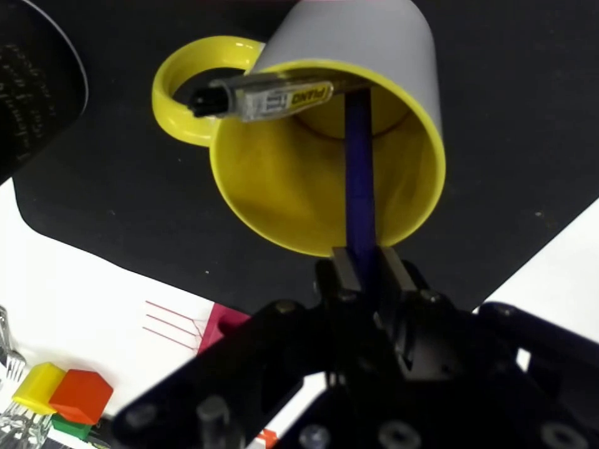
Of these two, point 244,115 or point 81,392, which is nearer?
point 244,115

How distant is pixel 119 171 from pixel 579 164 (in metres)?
0.288

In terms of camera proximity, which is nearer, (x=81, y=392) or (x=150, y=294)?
(x=150, y=294)

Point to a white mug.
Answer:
[354,32]

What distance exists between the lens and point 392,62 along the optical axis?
0.473ft

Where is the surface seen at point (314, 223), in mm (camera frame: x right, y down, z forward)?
(6, 0, 196)

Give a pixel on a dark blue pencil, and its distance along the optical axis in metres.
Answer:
[360,162], 0.169 metres

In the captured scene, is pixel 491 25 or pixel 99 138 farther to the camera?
pixel 99 138

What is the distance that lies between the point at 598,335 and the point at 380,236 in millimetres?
249

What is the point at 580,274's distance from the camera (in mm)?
297

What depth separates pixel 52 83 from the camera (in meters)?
0.240

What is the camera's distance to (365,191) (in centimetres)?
16.4

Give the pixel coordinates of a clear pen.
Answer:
(286,97)

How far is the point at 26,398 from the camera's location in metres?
0.576

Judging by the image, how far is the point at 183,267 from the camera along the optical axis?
37.7 centimetres

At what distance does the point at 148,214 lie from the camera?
0.343 m

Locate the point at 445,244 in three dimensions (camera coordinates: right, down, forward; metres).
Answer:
(0.096, 0.013, 0.300)

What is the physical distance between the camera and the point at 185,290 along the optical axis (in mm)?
398

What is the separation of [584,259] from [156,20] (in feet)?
0.953

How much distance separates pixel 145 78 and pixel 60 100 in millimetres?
48
